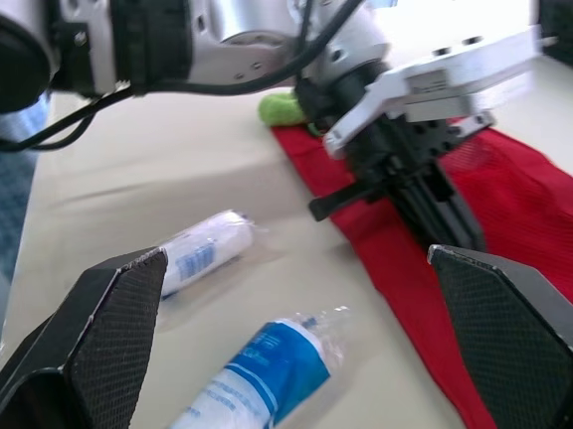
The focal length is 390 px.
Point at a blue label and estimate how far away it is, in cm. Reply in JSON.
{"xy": [258, 385], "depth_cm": 16.2}
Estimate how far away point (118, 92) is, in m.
0.228
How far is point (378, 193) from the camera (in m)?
0.236
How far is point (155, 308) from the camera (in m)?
0.094
